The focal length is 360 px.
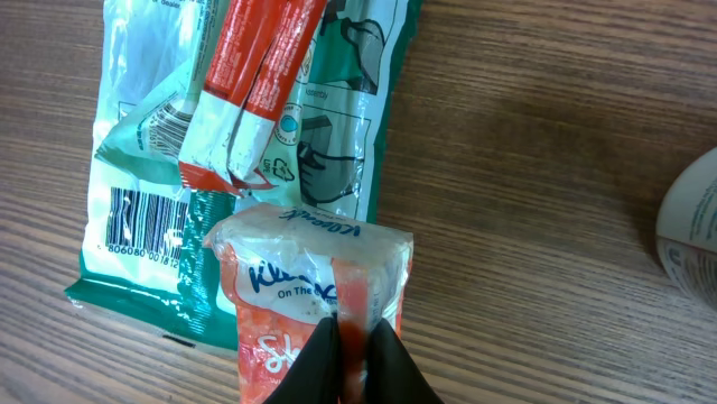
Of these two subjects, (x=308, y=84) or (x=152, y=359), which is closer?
(x=308, y=84)

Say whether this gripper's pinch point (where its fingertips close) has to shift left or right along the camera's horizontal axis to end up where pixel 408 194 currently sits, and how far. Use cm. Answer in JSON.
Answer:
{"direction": "right", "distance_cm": 2.3}

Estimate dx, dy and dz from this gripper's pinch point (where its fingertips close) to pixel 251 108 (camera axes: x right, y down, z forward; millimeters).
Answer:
(-28, -61, 5)

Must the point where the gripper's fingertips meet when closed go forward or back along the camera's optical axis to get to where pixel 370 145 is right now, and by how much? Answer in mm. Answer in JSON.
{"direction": "forward", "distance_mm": 42}

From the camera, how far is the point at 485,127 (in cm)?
14.2

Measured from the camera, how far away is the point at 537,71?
135mm

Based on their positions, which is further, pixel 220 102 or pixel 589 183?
pixel 589 183

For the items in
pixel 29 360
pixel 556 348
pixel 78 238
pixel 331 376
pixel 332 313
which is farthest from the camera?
pixel 29 360

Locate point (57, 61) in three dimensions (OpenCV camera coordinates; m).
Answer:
(-0.146, -0.069, 0.177)

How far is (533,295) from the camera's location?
0.489ft

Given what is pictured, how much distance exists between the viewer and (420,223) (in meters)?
0.154

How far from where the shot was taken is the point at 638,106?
130 mm

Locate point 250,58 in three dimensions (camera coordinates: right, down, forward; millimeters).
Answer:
(-28, -39, 99)

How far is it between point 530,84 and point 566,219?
54 mm

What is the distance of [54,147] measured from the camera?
18.6 cm

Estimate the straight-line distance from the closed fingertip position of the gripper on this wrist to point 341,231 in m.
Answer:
0.027

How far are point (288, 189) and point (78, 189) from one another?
0.136 metres

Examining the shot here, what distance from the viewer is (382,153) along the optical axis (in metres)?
0.141

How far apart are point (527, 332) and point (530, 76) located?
0.340 feet

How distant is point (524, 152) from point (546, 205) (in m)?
0.023

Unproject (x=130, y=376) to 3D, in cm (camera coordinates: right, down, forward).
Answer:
(-12.7, 9.9, 20.4)

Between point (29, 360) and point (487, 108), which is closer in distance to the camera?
point (487, 108)

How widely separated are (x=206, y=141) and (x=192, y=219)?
6.7 cm

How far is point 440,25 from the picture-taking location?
0.139m

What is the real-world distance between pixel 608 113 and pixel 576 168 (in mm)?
22

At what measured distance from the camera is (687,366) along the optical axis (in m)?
0.142

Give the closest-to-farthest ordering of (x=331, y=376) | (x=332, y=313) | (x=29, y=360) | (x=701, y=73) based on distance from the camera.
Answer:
(x=331, y=376), (x=332, y=313), (x=701, y=73), (x=29, y=360)
